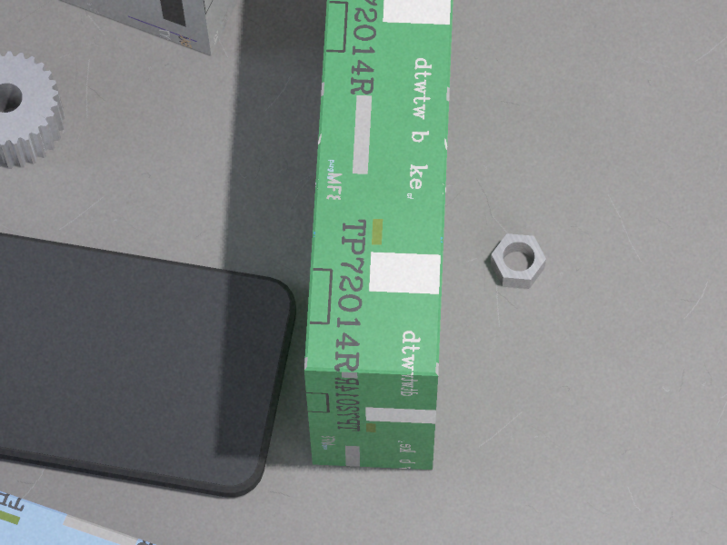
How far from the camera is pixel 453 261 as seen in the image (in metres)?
0.83

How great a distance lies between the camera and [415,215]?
0.74 metres

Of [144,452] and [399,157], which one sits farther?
[144,452]

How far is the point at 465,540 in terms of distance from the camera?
796 mm

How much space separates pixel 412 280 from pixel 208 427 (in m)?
0.11

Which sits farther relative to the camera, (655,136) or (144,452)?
(655,136)

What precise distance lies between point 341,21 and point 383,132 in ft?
0.13

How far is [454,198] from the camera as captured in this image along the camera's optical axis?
0.84 metres

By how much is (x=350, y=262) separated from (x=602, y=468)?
12.8 cm

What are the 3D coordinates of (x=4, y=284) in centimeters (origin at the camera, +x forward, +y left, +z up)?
(82.2, 12.0, -0.4)

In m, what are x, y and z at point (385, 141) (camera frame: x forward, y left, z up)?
(0.749, -0.007, 0.040)

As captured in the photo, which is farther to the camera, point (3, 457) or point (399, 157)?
point (3, 457)

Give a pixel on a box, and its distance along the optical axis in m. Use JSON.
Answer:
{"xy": [379, 233], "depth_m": 0.737}

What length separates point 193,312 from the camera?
32.21 inches

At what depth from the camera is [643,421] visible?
0.81 m

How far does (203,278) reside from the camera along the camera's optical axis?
32.39 inches

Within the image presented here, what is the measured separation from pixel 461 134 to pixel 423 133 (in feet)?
0.34

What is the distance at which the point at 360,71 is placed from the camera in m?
0.76
